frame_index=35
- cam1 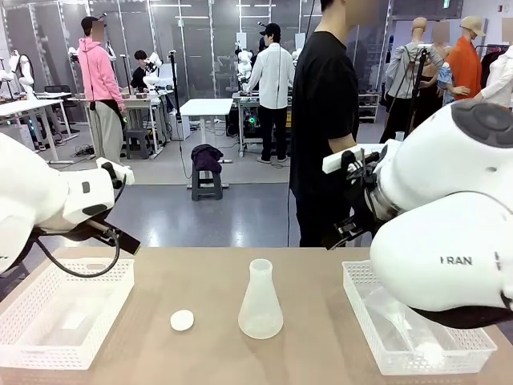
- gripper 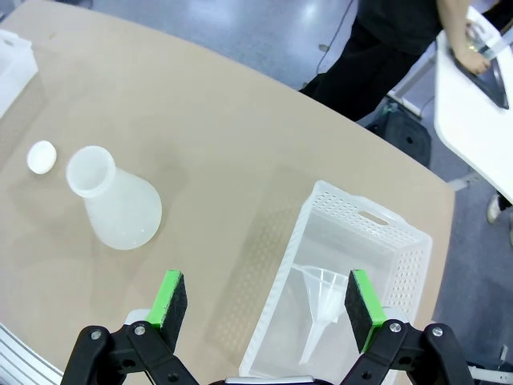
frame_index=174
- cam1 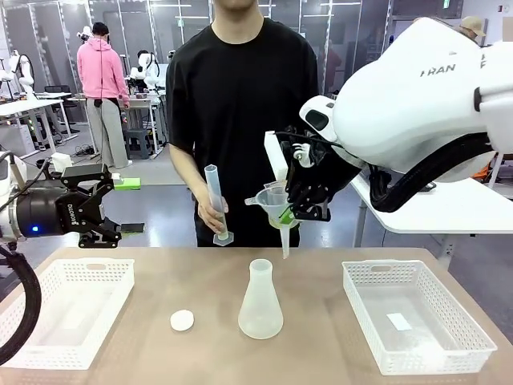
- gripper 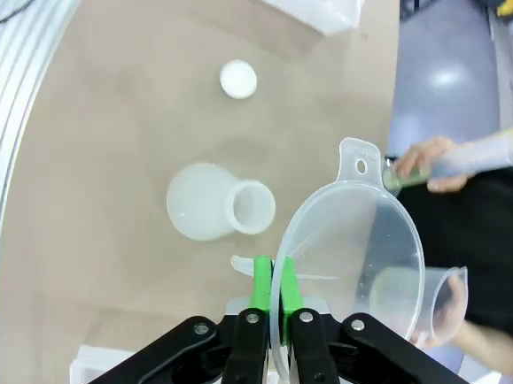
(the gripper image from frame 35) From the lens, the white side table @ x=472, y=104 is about 662mm away.
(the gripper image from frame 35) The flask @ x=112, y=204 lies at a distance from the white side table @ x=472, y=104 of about 922mm.
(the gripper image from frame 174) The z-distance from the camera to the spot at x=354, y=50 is 561mm.
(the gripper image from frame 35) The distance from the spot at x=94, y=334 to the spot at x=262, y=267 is 323mm.
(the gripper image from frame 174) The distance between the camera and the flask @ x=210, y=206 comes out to 439mm.
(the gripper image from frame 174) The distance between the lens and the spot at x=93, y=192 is 374mm.
